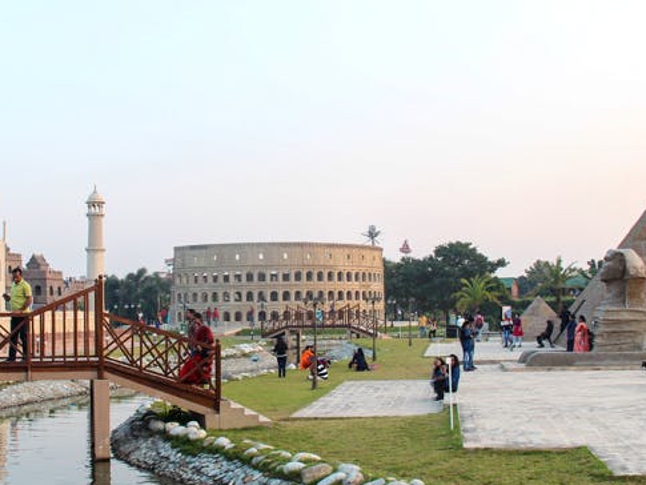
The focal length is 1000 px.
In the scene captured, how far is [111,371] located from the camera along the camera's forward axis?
1688 cm

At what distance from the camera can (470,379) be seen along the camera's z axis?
24035 millimetres

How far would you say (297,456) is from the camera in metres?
13.7

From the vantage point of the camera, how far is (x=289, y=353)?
36309 millimetres

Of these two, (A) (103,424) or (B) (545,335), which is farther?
(B) (545,335)

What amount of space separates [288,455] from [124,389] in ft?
73.7

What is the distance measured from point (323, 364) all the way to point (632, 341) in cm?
785

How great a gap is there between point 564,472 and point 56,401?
74.4 feet

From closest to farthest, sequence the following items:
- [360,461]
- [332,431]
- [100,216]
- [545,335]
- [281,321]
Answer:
[360,461] → [332,431] → [545,335] → [100,216] → [281,321]

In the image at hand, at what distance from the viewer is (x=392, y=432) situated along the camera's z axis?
1577cm

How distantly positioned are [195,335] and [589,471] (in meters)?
7.67

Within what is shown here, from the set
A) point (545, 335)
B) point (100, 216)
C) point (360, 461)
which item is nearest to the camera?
point (360, 461)

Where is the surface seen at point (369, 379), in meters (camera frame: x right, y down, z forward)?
(1.25, 3.68, 27.10)

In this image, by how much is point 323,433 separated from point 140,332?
3691mm

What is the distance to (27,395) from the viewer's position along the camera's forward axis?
31.2 meters

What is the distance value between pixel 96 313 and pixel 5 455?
475 centimetres

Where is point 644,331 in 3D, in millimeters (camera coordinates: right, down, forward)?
(8037, 2233, 25747)

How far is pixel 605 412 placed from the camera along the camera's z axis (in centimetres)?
1633

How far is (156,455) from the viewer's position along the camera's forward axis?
666 inches

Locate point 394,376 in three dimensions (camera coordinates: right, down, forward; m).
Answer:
(1.98, 3.70, 27.85)

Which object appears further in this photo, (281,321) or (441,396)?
(281,321)

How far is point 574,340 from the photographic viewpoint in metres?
28.1

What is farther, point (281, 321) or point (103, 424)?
point (281, 321)
